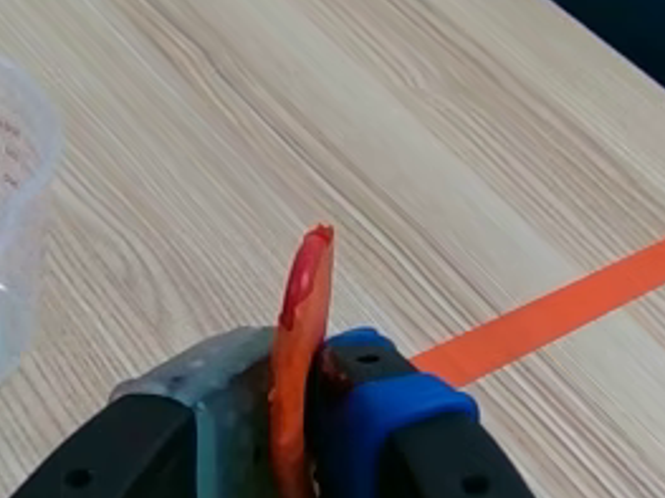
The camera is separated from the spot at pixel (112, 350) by 34.3 centimeters.
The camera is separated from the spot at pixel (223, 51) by 48.1 centimeters.
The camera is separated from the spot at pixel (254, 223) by 40.0 centimeters.
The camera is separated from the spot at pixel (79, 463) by 8.9 centimeters.
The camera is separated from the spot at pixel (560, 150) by 47.3 centimeters.
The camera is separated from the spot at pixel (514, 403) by 35.5 centimeters.
